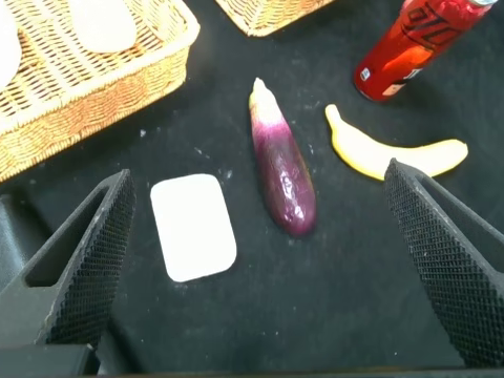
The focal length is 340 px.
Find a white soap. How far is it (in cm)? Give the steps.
Pixel: (193, 227)
Endpoints: (181, 177), (206, 275)
Size in the image = √((206 − 181)² + (275 − 177)²) = 101 px
True size ≈ 8.6 cm
Depth = focal length × true size / size in the image = 340 × 8.6 / 101 = 29.0 cm
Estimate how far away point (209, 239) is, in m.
0.281
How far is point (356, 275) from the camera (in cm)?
32.8
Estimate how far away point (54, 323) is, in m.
0.066
